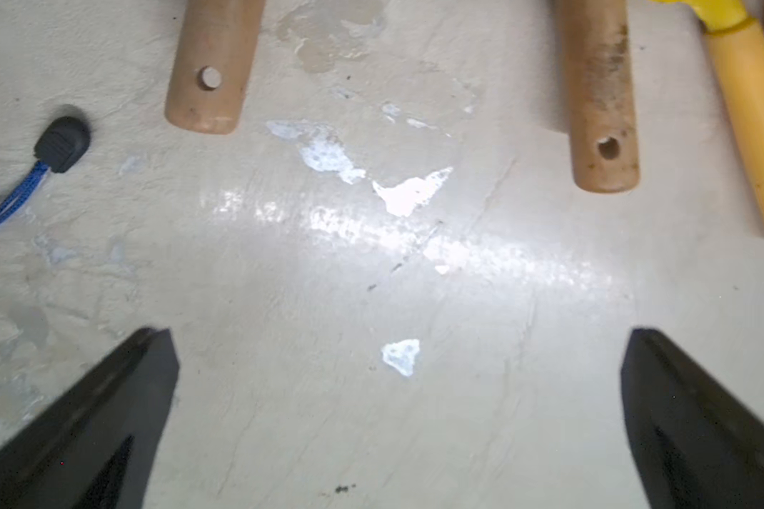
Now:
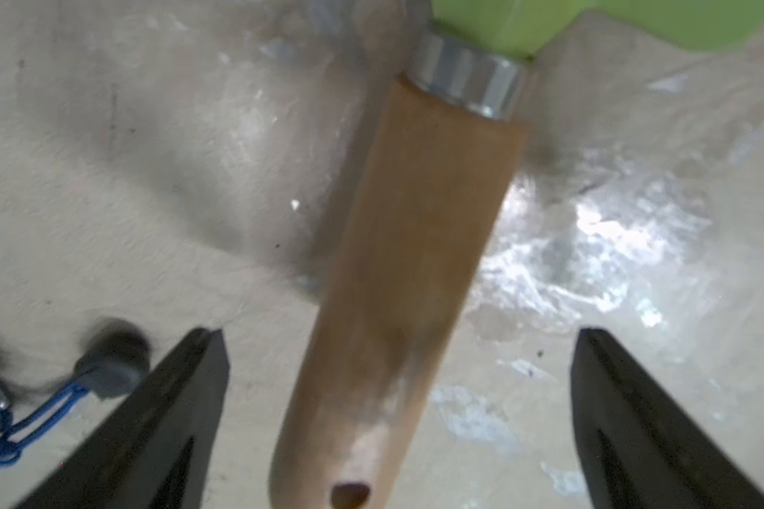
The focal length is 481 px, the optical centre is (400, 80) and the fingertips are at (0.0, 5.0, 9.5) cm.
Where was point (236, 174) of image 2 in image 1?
out of view
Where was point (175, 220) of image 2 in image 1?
[108, 9]
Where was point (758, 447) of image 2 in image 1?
[500, 131]
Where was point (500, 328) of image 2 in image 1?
[320, 61]
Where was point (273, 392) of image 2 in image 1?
[181, 155]
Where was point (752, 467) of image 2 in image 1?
[505, 156]
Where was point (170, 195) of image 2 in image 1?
out of view
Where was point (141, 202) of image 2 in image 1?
out of view
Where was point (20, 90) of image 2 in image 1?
out of view
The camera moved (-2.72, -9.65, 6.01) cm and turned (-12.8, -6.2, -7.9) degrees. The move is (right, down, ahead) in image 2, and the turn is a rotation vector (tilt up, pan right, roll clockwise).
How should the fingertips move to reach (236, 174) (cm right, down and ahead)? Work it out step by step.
Match in image 1: out of view, so can't triangulate
Estimated depth ≈ 9.0 cm
Right of the camera = (x − centre x) × depth ÷ focal length = (236 − 400) × 9.0 ÷ 481 = -3.1 cm
Down from the camera = (y − centre y) × depth ÷ focal length = (174 − 80) × 9.0 ÷ 481 = 1.8 cm
Offset = (right, down, depth) − fingertips = (-3.1, 1.8, 9.0) − (0.0, 5.0, 9.5) = (-3.1, -3.2, -0.5) cm
If I closed now, would that point be between the fingertips? no
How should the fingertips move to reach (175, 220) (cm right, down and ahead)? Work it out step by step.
Match in image 1: (108, 9)
Lens distortion: small
With the camera's turn undone = (108, 9) rotated by (12.8, 6.2, 7.9) degrees = (178, -136)
Parallax in y = -136 − 220 = -356 px
Pixels from centre = -136 − 80 = -216 px
Depth = (focal length × move down − pixels from centre × move ahead) ÷ parallax = (481 × (-9.65) − (-216) × 6.01) ÷ (-356) = (-4641.65 − (-1298.16)) ÷ (-356) = -3343.49 ÷ (-356) = 9.4 cm
Right of the camera = (x − centre x) × depth ÷ focal length = (175 − 400) × 9.4 ÷ 481 = -4.4 cm
Down from the camera = (y − centre y) × depth ÷ focal length = (220 − 80) × 9.4 ÷ 481 = 2.7 cm
Offset = (right, down, depth) − fingertips = (-4.4, 2.7, 9.4) − (0.0, 5.0, 9.5) = (-4.4, -2.3, -0.1) cm
If I closed now, would that point be between the fingertips? no
